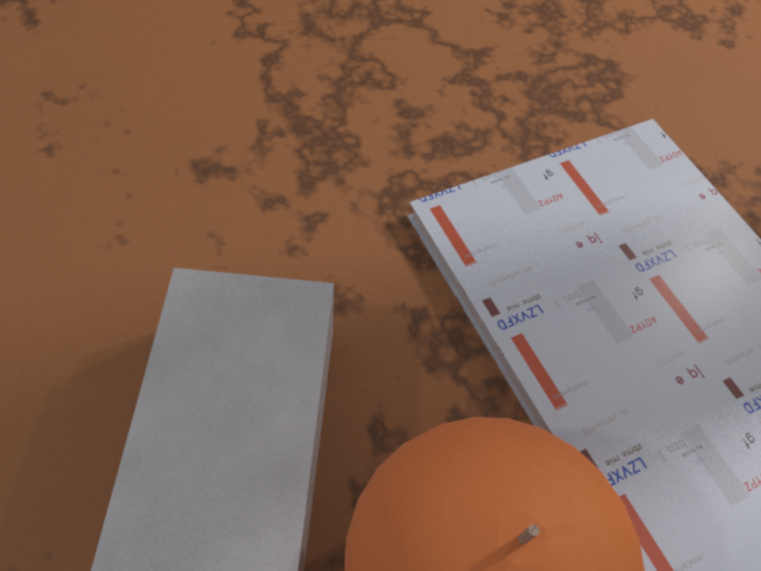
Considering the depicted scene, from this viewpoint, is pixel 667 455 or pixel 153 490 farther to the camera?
pixel 667 455

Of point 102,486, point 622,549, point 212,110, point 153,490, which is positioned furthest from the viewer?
point 212,110

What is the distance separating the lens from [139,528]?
19.5 cm

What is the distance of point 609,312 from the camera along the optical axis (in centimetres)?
27.5

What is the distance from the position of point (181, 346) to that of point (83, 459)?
0.195 feet

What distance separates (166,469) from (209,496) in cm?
1.6

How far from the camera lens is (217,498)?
0.657 ft

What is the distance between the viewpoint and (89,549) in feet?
0.74

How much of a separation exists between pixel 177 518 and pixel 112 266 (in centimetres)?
12.5

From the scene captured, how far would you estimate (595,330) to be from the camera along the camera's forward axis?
0.27 meters

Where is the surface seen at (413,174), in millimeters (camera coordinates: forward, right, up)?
(319, 15, 52)

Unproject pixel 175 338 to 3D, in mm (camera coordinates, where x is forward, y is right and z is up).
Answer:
(226, -68, -17)

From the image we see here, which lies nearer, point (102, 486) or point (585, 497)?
point (585, 497)

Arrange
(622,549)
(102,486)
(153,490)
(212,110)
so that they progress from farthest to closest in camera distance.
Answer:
(212,110), (102,486), (153,490), (622,549)

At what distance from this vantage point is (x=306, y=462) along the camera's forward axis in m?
0.21

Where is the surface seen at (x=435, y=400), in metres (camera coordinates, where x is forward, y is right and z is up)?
(0.262, 0.021, -0.044)

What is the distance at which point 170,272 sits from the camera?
283 millimetres

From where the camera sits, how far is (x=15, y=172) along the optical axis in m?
0.30

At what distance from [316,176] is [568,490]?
0.19 m

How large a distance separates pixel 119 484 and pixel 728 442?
21.0cm

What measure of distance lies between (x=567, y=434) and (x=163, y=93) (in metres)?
0.24

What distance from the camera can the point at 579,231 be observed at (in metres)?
0.29

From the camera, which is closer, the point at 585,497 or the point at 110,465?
the point at 585,497
